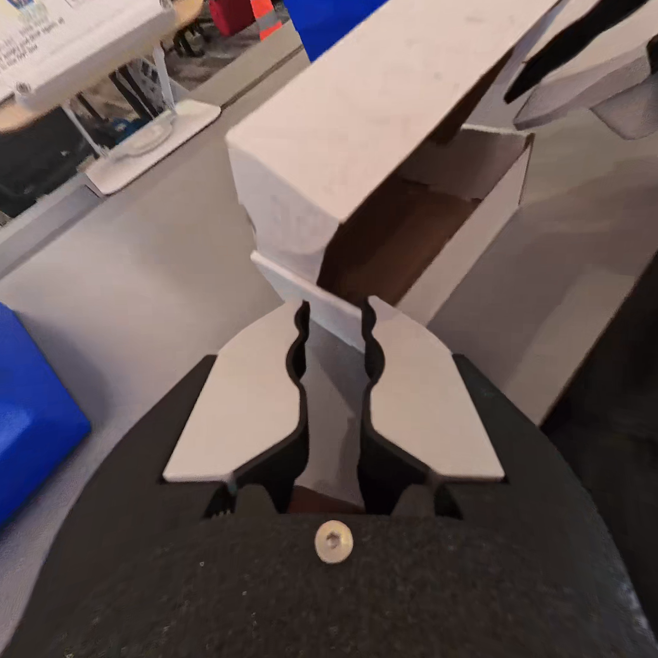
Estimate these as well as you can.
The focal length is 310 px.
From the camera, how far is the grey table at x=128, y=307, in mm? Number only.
312

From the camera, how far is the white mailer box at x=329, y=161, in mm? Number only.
97

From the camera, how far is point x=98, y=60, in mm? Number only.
368

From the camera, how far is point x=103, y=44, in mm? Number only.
360

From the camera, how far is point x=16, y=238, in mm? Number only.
499

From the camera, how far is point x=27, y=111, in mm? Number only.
362

